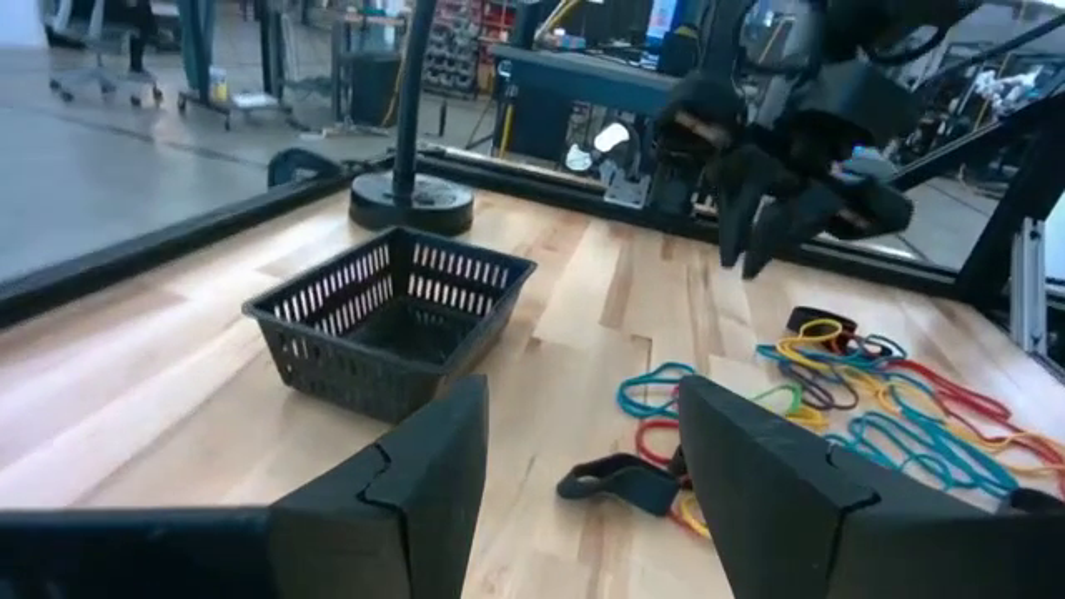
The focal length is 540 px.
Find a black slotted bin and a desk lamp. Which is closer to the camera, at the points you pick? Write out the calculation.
Black slotted bin: at (386, 321), depth ~ 37.3 cm
Desk lamp: at (401, 197), depth ~ 52.8 cm
Compare the depths: 37.3 < 52.8
Answer: black slotted bin
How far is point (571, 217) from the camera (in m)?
0.656
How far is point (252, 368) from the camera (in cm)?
30.7
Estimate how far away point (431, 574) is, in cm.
6.8
